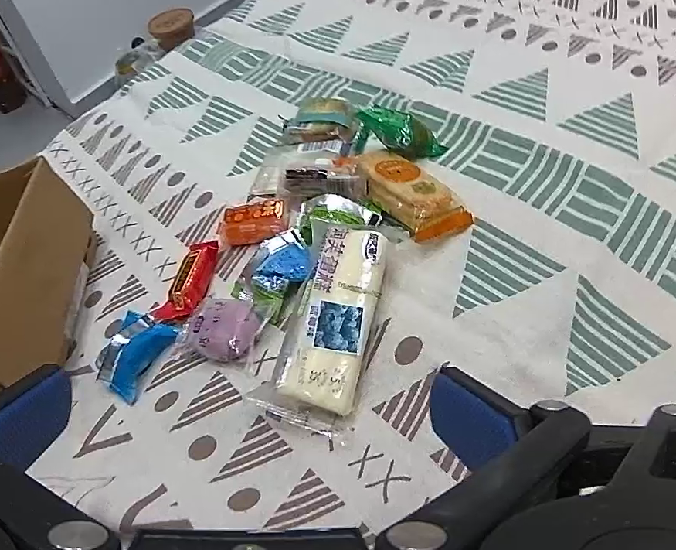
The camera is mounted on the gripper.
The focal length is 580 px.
Operator: Which is closer to the camera if you compare the spot at (564, 211) and the spot at (203, 199)?
Robot: The spot at (564, 211)
Operator: Which one's nearer, the spot at (395, 75) or the spot at (416, 446)?
Robot: The spot at (416, 446)
Operator: Along the viewing direction, how far away is the spot at (62, 105)? (Unit: centimeters)
Robot: 153.0 cm
Operator: which is deeper the spot at (297, 486) or the spot at (500, 162)
Robot: The spot at (500, 162)
Operator: What distance is there between the spot at (203, 199) and the spot at (297, 486)? (Unit: centimeters)
Robot: 26.5 cm
